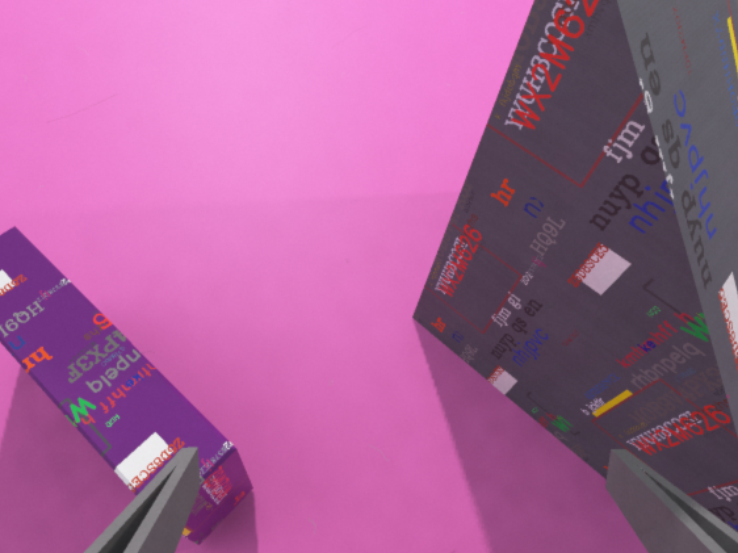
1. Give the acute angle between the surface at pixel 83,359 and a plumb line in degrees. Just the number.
90
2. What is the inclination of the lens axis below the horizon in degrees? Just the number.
58
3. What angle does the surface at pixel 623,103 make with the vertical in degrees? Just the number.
0
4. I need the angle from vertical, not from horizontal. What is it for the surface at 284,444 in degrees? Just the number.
90
